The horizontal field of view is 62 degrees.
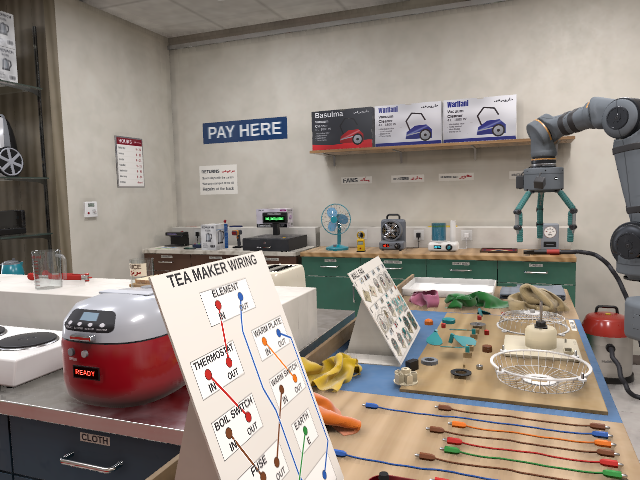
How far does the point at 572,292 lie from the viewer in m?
3.558

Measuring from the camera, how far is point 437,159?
4363mm

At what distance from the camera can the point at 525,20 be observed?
403.1 centimetres

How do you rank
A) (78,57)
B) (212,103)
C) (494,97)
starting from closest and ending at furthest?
1. (494,97)
2. (78,57)
3. (212,103)

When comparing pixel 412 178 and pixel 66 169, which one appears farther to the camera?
pixel 412 178

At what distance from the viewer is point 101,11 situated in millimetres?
4365

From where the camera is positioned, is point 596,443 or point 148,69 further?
point 148,69

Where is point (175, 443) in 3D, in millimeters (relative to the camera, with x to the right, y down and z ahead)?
(-293, 413, 1071)

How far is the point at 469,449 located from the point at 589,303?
11.554 feet

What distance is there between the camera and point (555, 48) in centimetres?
397.6

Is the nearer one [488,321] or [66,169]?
[488,321]

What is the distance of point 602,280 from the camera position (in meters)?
4.006

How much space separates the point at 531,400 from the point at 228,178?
4213 millimetres

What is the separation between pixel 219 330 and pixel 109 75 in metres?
4.330

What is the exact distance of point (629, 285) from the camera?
3.944 meters

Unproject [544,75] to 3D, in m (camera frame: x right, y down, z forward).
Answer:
(1.708, -1.252, 4.019)

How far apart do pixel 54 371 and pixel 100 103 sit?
345.0 cm

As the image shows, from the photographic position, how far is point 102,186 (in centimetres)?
439.1

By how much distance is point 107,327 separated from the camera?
3.777 ft

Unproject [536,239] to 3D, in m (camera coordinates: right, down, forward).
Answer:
(1.642, -0.004, 4.006)

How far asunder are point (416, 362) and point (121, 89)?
407.0 cm

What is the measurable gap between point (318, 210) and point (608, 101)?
3617 mm

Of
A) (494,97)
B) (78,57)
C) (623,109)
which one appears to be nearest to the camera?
(623,109)
